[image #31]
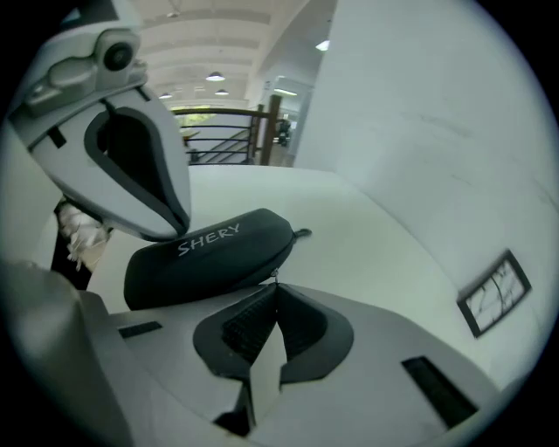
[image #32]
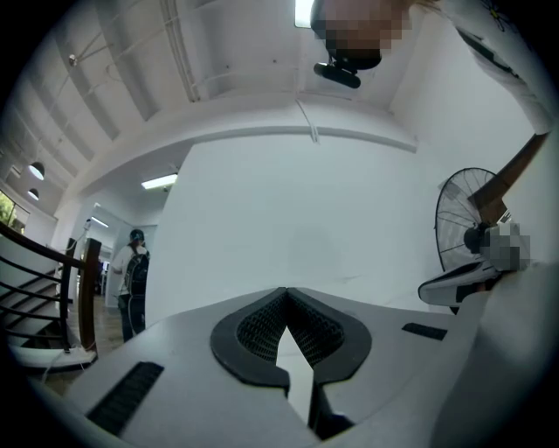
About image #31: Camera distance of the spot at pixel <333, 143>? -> 51 centimeters
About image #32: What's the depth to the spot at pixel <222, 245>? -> 58 centimeters
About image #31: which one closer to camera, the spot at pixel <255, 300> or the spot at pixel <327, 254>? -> the spot at pixel <255, 300>
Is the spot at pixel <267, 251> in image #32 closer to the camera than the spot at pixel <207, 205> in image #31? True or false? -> false
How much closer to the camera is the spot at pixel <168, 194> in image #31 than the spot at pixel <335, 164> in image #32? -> 74 centimeters
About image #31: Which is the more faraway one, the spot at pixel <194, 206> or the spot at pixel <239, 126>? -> the spot at pixel <239, 126>
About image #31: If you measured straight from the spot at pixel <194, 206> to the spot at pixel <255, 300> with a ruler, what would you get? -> 21 centimeters
